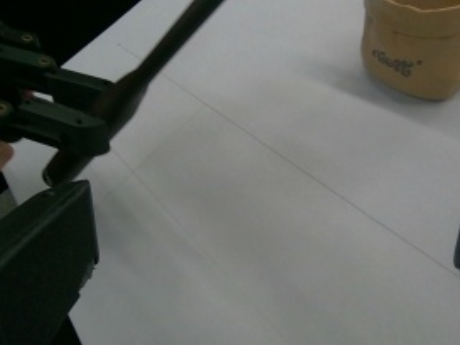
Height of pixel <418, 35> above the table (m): 0.060
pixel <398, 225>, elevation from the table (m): 0.000
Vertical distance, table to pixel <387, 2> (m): 0.077
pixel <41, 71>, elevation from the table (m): 0.142
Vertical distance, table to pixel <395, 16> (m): 0.070
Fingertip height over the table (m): 0.133
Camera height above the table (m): 0.228
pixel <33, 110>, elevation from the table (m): 0.144
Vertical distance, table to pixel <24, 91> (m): 0.133
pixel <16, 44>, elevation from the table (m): 0.151
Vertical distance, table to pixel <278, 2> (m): 0.000
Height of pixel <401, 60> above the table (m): 0.038
